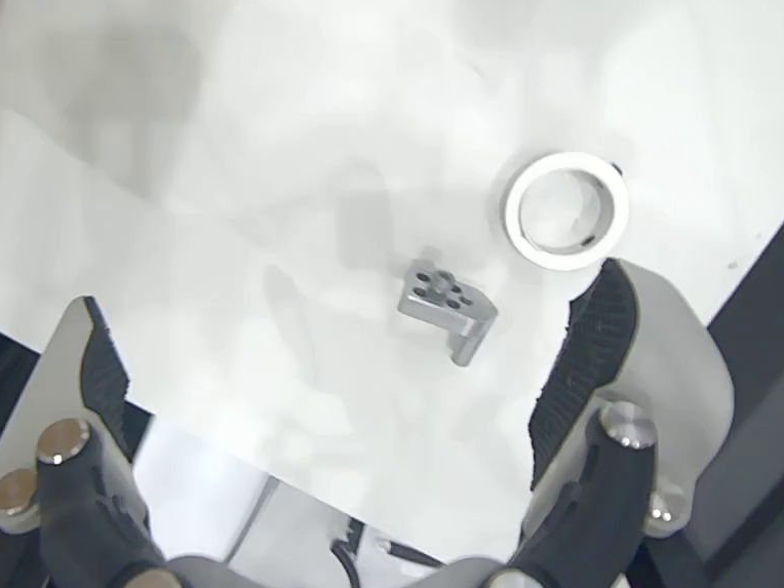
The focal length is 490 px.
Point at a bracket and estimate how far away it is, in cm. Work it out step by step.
Location: (448, 314)
Edges: (403, 288), (484, 337)
Size in pixels = √((484 - 403)² + (337 - 288)²) = 95 px
Physical size ≈ 4.1 cm
Distance from the camera = focal length × physical size / size in pixels = 490 × 4.1 / 95 = 21.1 cm
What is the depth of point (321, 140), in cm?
22.0
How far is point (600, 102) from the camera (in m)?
0.196
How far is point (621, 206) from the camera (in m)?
0.192
